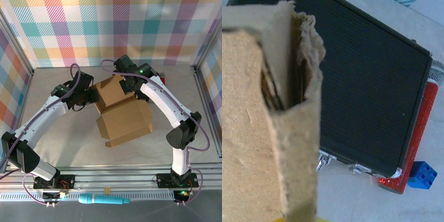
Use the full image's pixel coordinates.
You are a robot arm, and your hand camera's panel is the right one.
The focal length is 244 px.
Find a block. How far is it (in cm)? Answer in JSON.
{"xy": [422, 175], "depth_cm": 37.0}
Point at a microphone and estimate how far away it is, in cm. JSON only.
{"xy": [415, 138], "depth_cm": 36.7}
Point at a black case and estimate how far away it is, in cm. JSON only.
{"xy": [368, 89], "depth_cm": 32.9}
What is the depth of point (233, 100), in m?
0.068
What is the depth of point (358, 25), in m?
0.335
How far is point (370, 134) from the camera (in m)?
0.323
